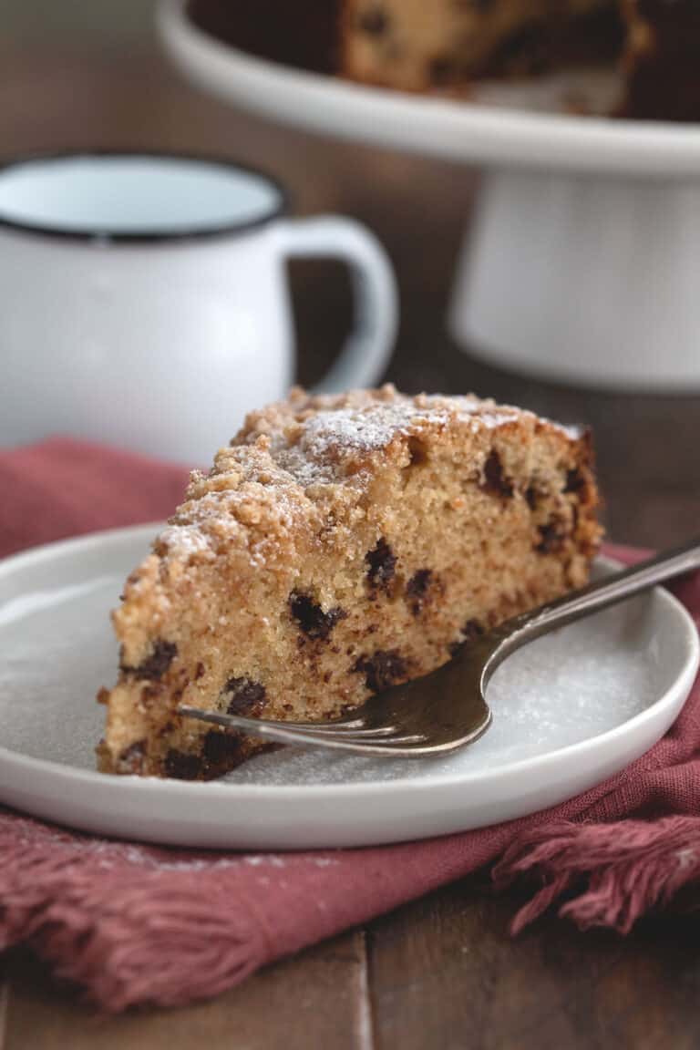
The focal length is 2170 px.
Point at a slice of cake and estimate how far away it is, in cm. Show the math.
Position in the image: (338, 563)
Opposite edges: (103, 697), (577, 433)
Apparent span = √((577 − 103)² + (697 − 433)²) = 543 px
Physical span ≈ 11.5 cm
Depth = focal length × physical span ÷ apparent span = 2170 × 11.5 ÷ 543 = 46.0 cm
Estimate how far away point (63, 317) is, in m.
0.59
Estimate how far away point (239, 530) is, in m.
0.43
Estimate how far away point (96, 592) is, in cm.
50.5
